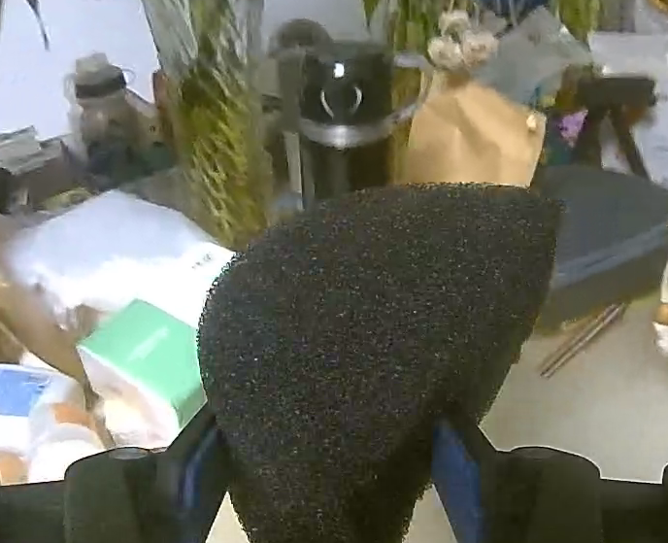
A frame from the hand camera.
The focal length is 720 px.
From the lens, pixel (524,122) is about 49.1 centimetres away.
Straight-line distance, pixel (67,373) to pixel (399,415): 41.4 centimetres.
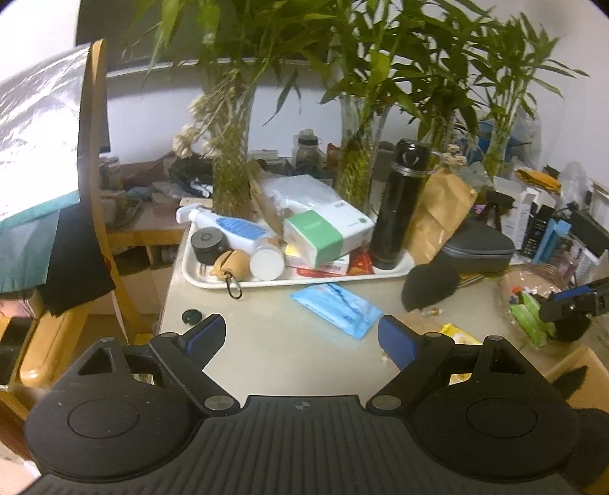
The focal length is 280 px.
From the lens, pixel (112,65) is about 66.2 centimetres away.
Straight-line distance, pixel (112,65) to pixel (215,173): 73.3 centimetres.
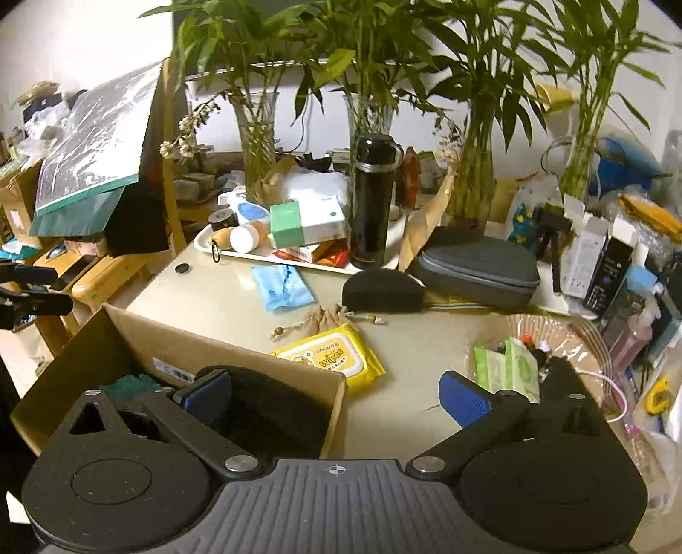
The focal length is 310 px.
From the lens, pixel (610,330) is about 38.7 centimetres away.
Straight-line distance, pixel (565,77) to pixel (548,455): 121.7 centimetres.
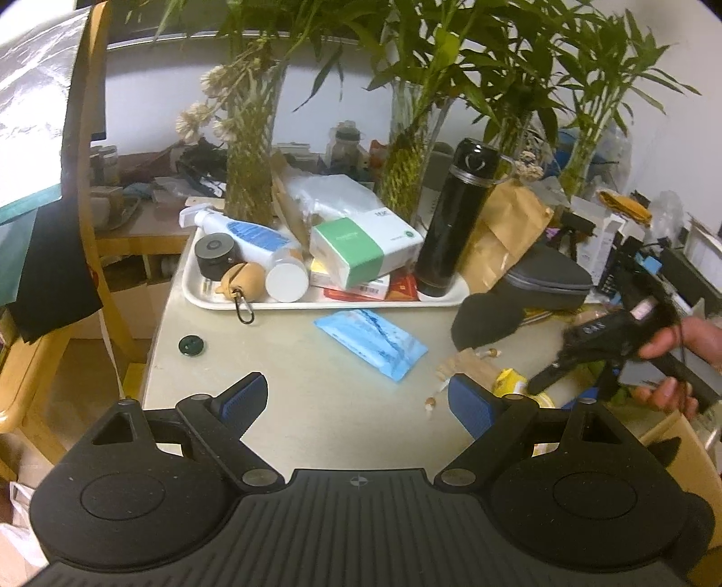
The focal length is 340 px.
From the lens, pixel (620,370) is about 26.1 centimetres away.
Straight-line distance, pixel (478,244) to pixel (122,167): 98.7 centimetres.
